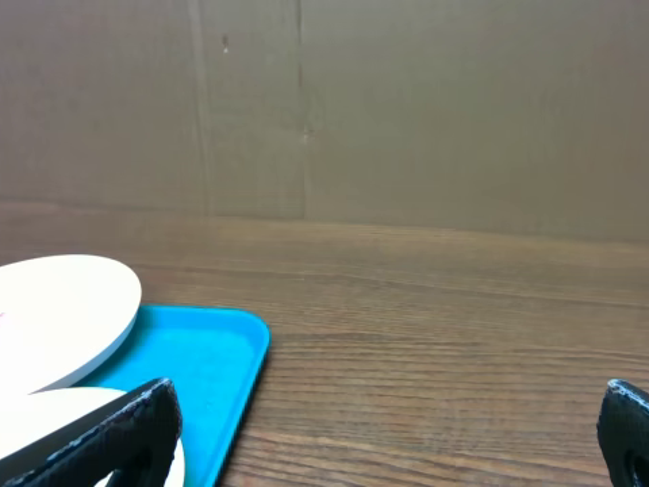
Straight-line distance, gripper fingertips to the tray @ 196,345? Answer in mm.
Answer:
334 mm
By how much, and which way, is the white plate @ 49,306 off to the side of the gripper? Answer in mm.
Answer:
left by 314 mm
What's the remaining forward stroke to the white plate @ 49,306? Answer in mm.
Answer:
267 mm
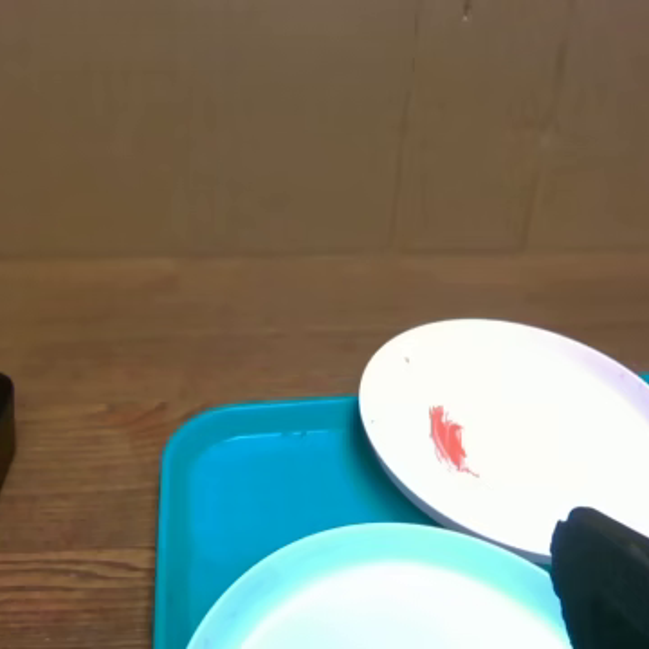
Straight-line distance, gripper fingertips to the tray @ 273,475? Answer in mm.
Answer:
247 mm
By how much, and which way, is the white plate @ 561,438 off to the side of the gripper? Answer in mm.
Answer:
right by 176 mm
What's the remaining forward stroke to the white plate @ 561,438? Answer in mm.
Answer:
218 mm
